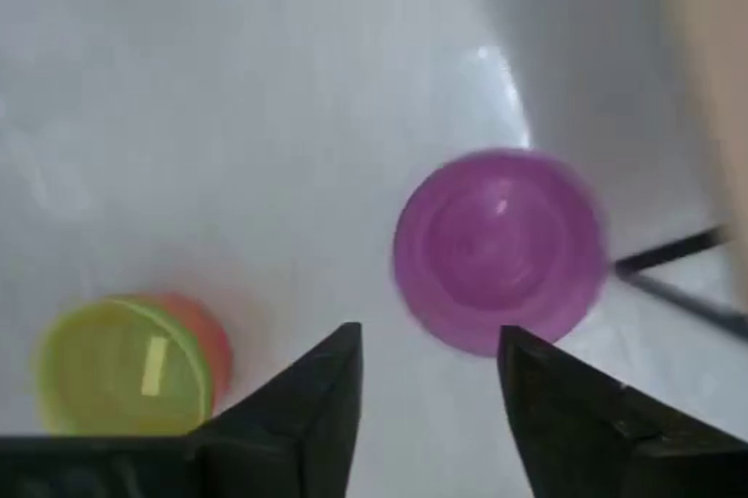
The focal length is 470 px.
To aim the TCP right at the olive-yellow bowl near (115, 365), is that up or down in the image? Answer in a sentence. Nudge it down.
Would a move to the left bring the gripper in line with the olive-yellow bowl near (115, 365)? (yes/no) yes
Is the purple bowl near (500, 251) beyond where the jaws end up after a 12 cm advance along their pointing direction? (yes/no) yes
